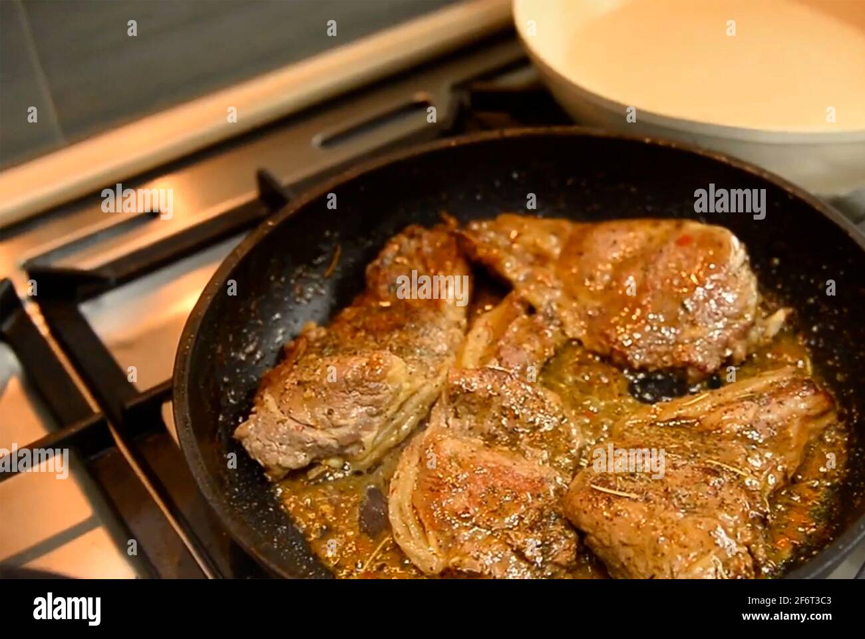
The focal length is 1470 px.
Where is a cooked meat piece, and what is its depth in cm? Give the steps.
Pixel: (632, 287)
Edge pixels: (461, 235), (778, 327)
Span in the image = sqrt((778 - 461)**2 + (327 - 235)**2) = 330 px
True span ~ 12.0 cm
Distance = focal length * true span / span in the image = 1470 * 12.0 / 330 = 53.5 cm
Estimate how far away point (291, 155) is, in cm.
61.2
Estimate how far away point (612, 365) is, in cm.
53.1
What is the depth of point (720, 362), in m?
0.523
